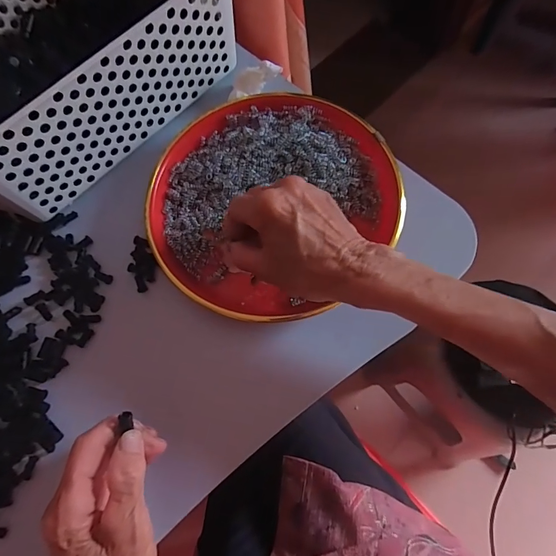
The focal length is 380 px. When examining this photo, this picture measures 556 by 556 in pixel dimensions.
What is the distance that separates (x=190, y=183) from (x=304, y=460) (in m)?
0.311

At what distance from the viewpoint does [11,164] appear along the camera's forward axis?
29.5 centimetres

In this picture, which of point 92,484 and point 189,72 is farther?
point 189,72

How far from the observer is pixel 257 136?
359mm

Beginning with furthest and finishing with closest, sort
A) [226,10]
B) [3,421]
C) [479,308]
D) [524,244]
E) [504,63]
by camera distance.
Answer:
[504,63]
[524,244]
[226,10]
[3,421]
[479,308]

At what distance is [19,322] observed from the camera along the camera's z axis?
33.9 cm

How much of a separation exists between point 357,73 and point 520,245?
94.7 cm

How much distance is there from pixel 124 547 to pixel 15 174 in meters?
0.277

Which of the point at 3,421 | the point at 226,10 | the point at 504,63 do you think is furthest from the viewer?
the point at 504,63

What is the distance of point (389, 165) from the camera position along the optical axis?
340mm

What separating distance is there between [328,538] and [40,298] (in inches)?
14.19

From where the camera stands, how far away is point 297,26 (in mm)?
569

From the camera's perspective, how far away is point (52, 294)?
0.344m

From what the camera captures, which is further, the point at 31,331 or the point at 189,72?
the point at 189,72

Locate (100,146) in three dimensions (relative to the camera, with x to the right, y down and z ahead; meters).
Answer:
(-0.164, -0.121, 0.355)

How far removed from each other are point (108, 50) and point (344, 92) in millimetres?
1572

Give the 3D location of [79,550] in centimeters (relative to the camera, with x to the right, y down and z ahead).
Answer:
(-11.3, 15.5, 21.9)

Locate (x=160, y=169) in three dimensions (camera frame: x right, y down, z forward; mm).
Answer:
(-109, -100, 354)

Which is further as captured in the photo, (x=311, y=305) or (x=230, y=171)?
(x=230, y=171)

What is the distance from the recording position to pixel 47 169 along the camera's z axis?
1.063ft

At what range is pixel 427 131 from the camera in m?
1.369

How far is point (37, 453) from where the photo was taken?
29.9 cm

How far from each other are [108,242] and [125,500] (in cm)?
22.1
